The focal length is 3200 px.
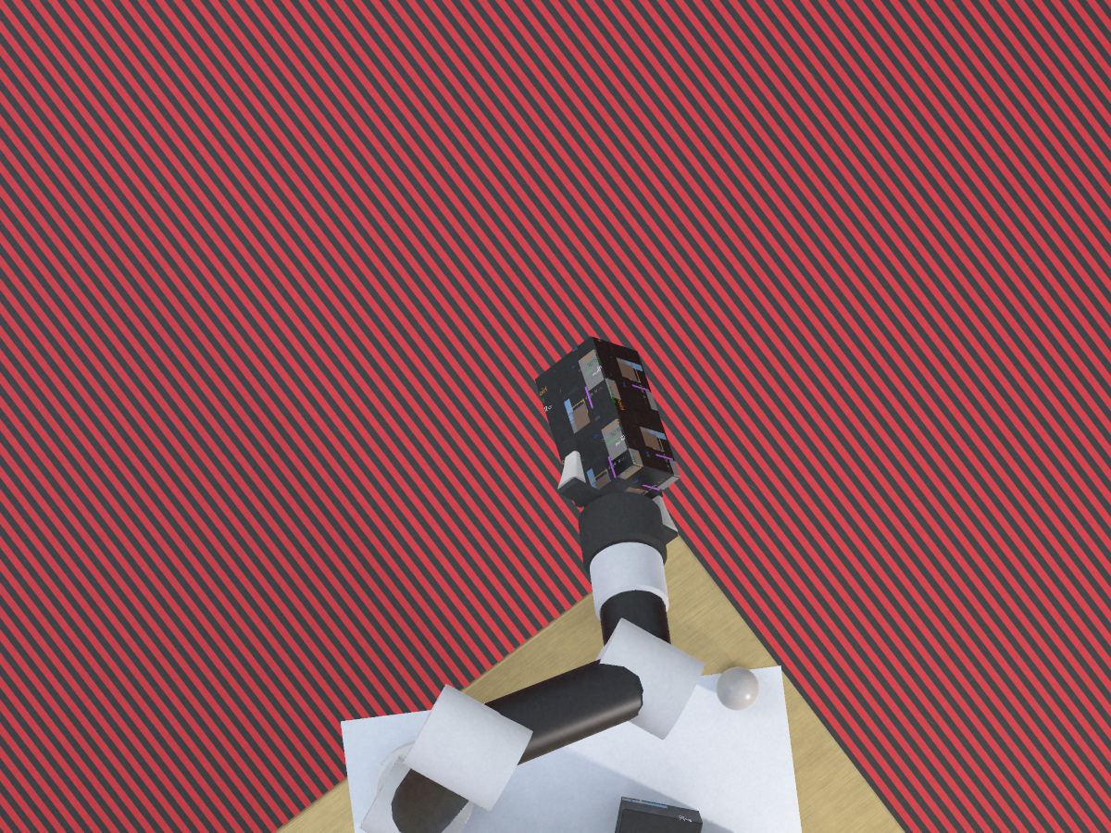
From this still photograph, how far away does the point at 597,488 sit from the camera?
8.958 ft

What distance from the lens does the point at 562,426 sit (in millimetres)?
2773

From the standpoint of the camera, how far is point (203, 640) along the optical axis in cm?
369.2

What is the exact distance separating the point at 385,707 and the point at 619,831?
87.1 cm

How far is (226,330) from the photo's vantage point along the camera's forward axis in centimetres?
368.5

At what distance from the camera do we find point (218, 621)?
3691 millimetres

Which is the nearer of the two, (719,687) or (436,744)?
(436,744)

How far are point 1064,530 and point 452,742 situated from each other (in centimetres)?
140.1

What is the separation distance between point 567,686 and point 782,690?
17.65 inches

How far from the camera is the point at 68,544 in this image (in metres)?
3.689

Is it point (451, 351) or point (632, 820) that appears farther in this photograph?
point (451, 351)

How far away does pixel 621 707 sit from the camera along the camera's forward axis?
2560mm

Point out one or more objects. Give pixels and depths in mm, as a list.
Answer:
- ball [737,689]: 2898 mm

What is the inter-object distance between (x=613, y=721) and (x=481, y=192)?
1.235 m

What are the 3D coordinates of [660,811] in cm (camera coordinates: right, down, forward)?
(9.5, 35.6, 288.8)

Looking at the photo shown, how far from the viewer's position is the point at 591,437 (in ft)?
9.014

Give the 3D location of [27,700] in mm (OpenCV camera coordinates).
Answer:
(-609, 327, 3693)

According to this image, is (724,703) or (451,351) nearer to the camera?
(724,703)
